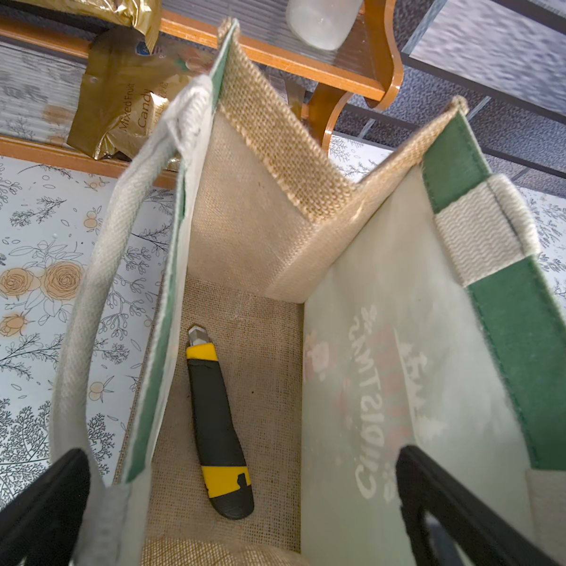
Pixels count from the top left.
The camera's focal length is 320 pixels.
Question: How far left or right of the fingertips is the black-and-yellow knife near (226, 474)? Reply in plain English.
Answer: Probably 0.4 inches to the left.

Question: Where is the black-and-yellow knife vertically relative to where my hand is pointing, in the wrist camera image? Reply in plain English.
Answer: Around 6.6 inches down, I think.

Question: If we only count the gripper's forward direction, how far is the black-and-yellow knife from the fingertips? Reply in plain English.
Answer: The black-and-yellow knife: 4.2 inches.

